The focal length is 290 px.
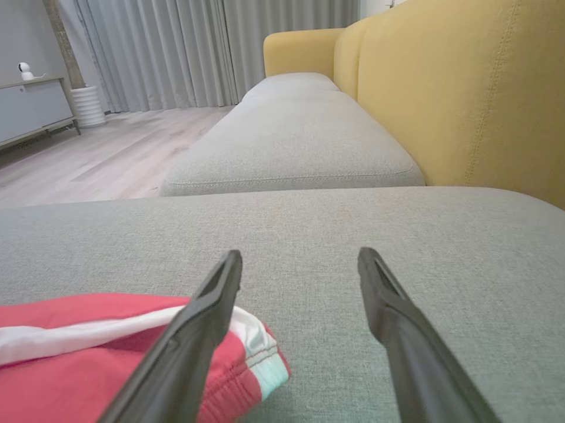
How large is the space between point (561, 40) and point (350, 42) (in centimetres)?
142.0

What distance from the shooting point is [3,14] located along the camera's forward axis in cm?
240.7

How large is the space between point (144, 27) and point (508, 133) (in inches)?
152.36

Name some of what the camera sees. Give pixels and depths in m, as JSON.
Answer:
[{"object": "garment", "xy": [36, 364], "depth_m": 0.143}]

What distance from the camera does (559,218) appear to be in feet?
1.040

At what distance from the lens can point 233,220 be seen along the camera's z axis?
330 millimetres

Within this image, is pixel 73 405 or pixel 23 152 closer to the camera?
pixel 73 405

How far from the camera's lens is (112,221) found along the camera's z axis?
358 mm

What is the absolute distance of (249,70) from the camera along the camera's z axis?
134.84 inches

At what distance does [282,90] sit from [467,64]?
107.1 cm

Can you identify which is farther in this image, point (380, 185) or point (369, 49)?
point (369, 49)

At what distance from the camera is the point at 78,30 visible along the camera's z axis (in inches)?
126.21

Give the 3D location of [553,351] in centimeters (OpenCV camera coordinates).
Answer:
(17.2, 8.8, 16.3)

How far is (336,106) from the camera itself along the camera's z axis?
3.257 feet

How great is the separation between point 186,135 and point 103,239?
7.470 feet

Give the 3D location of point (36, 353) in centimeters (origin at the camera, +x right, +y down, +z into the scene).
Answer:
(-12.9, 7.4, 14.7)

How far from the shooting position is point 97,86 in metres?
3.442

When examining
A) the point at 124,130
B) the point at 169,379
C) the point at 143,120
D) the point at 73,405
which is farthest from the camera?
the point at 143,120
